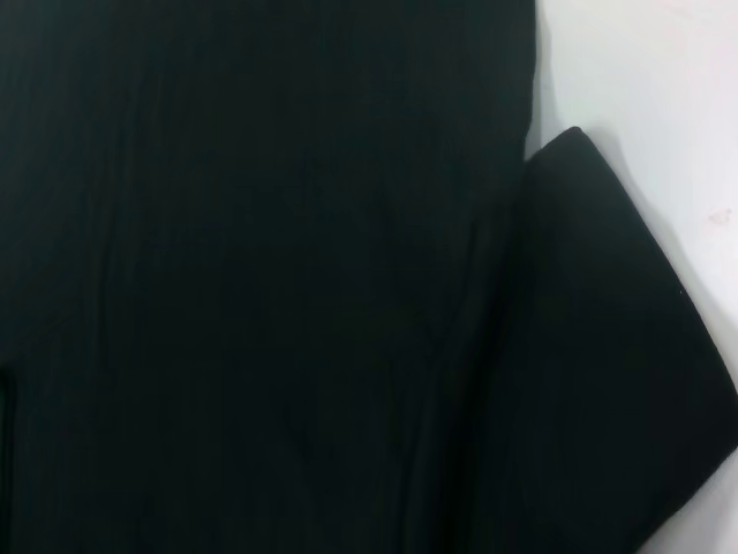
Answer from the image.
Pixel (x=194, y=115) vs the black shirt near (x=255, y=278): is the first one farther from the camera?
Yep.
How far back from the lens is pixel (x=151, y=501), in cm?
About 30.2 cm.
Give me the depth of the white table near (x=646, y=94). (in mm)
About 234 mm.
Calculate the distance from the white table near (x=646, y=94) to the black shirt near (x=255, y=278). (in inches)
About 6.9 in.
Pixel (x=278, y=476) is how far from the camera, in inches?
About 10.5 in.
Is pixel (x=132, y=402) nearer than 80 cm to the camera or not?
Yep.
